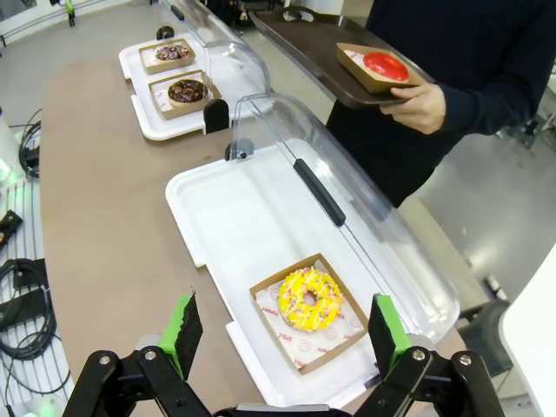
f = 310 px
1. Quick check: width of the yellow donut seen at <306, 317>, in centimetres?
9.1 cm.
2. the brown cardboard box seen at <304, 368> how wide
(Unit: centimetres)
13.2 cm.
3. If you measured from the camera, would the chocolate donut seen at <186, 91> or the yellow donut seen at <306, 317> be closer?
The yellow donut.
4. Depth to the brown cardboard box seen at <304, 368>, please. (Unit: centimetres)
39.7 cm.
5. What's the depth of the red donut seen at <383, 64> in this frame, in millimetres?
408 mm.
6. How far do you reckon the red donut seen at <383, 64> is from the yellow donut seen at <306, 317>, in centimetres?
38.3 cm.
